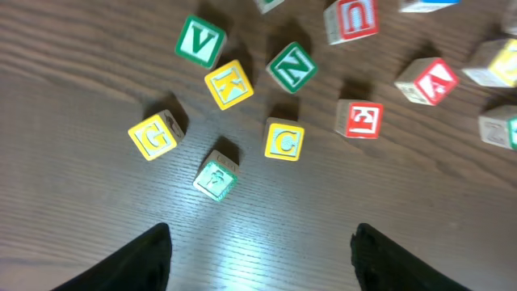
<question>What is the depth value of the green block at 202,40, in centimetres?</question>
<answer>19.8</answer>
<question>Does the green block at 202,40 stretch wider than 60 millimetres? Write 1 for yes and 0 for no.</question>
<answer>0</answer>
